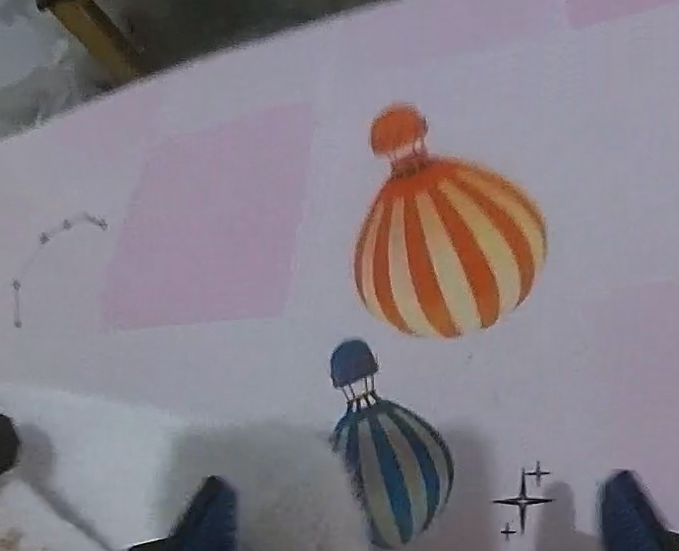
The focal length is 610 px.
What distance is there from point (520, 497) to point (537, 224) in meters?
0.078

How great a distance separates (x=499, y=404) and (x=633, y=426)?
0.036 m

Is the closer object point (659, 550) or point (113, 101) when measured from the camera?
point (659, 550)

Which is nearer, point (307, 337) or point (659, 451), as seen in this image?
point (659, 451)

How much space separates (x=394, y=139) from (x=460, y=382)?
94 millimetres

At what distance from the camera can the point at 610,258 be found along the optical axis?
154 mm

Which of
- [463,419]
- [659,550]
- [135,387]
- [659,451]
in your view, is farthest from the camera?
[135,387]

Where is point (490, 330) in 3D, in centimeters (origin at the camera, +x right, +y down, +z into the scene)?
(4.1, 1.5, 16.3)

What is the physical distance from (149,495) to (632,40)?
0.707 ft

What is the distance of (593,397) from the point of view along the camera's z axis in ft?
0.460

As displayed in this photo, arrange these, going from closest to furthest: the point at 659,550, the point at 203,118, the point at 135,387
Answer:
the point at 659,550, the point at 135,387, the point at 203,118

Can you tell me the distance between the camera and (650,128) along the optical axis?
16.2 cm

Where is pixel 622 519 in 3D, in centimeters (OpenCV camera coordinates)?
(4.8, 4.2, 9.1)

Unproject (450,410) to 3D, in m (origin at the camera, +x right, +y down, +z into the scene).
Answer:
(0.029, 0.036, 0.158)

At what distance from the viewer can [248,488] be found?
0.175m

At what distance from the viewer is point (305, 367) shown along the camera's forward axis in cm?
18.6

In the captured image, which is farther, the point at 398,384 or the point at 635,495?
the point at 398,384

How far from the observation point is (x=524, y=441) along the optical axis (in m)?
0.145

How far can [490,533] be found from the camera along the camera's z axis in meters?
0.138

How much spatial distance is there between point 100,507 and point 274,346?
0.077m

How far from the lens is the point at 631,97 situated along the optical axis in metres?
0.171

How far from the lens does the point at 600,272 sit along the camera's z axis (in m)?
0.154

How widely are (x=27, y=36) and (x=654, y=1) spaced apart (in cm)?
156.9
